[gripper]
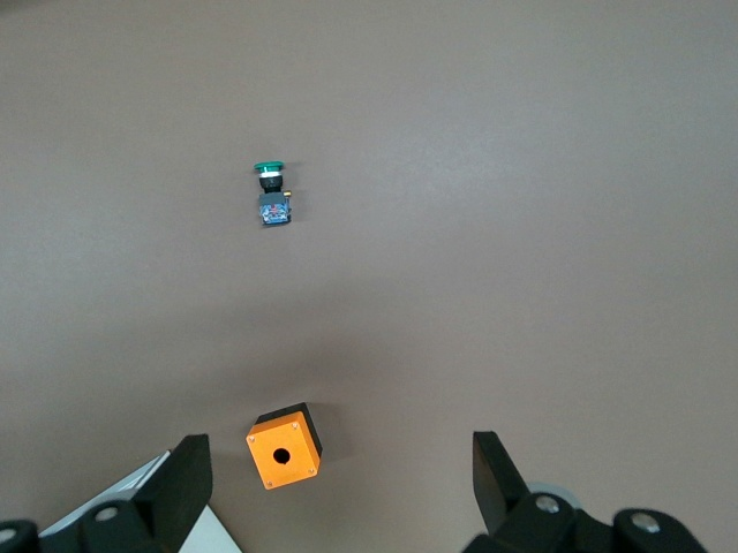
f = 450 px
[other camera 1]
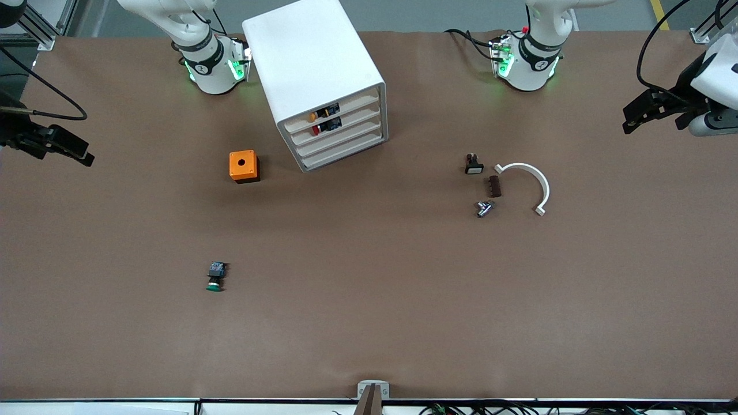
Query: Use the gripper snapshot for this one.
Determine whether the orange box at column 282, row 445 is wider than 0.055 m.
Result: yep
